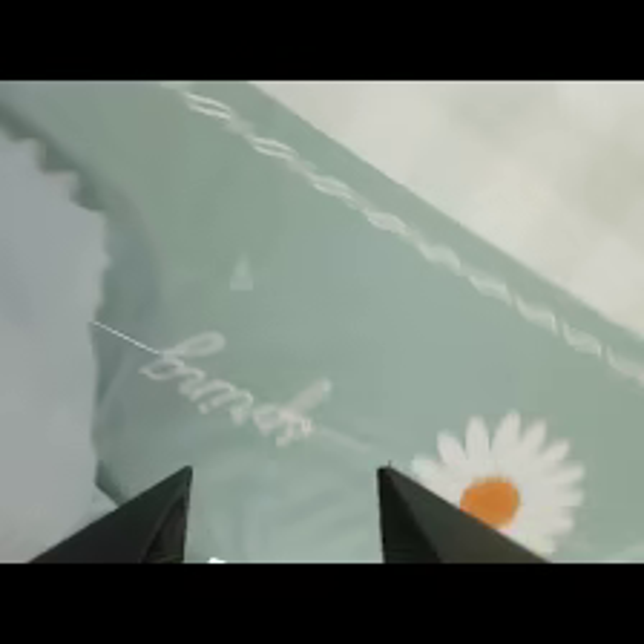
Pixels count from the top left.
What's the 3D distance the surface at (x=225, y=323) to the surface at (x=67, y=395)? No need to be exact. ~9 centimetres
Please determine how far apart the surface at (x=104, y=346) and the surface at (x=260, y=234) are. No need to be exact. ~10 centimetres
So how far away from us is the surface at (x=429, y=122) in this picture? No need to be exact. ~32 centimetres
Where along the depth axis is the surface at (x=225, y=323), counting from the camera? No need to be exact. ~34 centimetres
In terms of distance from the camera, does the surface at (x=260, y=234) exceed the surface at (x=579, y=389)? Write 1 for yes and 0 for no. 0
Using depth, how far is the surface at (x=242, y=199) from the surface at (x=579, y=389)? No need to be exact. ~22 centimetres
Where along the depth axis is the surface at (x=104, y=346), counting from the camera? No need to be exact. ~33 centimetres
